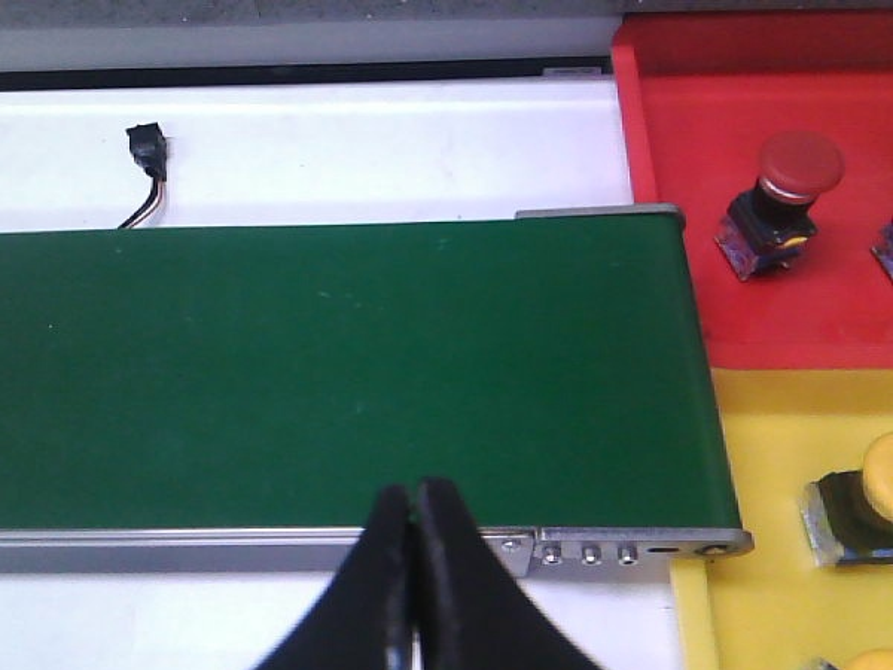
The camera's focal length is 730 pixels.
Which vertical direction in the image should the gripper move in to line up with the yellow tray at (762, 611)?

down

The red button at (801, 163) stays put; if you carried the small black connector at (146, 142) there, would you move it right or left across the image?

right

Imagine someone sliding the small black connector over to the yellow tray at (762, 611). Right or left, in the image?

right

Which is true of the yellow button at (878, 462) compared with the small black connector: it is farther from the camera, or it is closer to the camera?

closer

